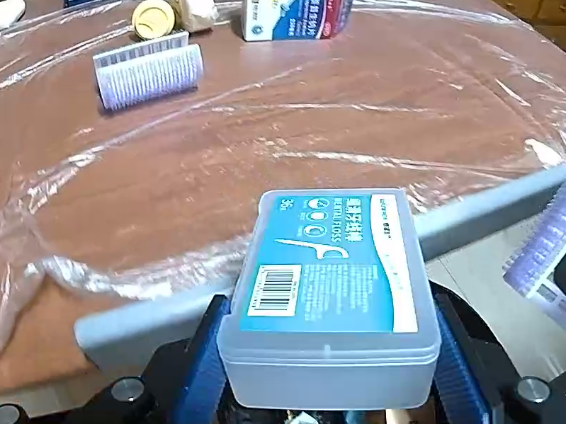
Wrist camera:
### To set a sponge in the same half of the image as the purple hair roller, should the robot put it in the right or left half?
left

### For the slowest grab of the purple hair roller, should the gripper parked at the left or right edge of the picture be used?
right

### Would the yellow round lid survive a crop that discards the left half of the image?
no

